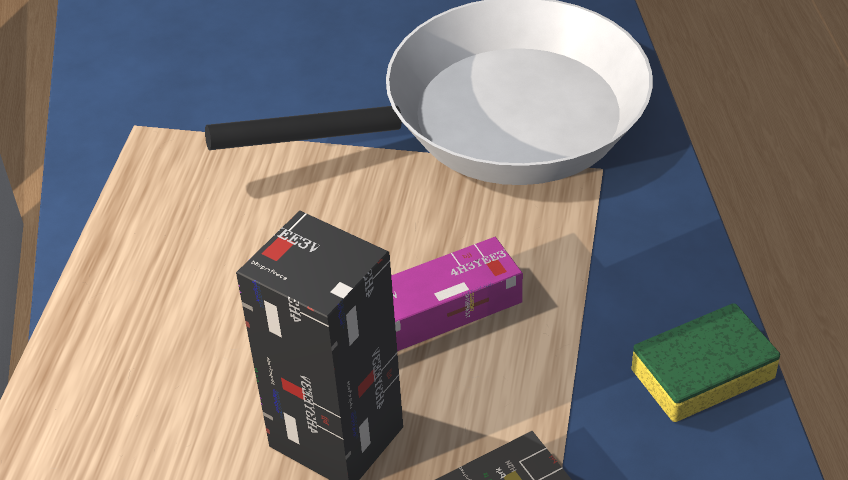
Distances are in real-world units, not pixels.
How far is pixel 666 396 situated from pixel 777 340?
117.0 cm

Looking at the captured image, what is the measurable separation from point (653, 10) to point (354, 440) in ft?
6.300

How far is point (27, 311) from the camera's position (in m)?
2.282

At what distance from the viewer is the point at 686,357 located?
42.55 inches

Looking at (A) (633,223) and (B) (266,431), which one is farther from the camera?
(A) (633,223)

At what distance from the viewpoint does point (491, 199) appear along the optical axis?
1250 millimetres

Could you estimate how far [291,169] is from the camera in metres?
1.287

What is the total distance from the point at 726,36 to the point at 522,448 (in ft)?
5.985

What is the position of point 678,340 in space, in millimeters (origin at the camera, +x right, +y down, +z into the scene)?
(194, 76, 1093)

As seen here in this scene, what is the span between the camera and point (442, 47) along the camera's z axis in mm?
1369

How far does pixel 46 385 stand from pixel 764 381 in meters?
0.555

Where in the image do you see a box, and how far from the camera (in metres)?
[323,346], 0.931 metres

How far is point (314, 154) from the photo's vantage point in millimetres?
1300

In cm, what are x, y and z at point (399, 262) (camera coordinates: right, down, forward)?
(-2.0, 1.9, 120.1)

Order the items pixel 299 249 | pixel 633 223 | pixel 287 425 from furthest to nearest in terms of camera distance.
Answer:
pixel 633 223 > pixel 287 425 > pixel 299 249

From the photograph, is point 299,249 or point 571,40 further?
point 571,40

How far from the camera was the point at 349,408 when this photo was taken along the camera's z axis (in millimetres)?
985

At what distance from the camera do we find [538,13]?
1379 mm
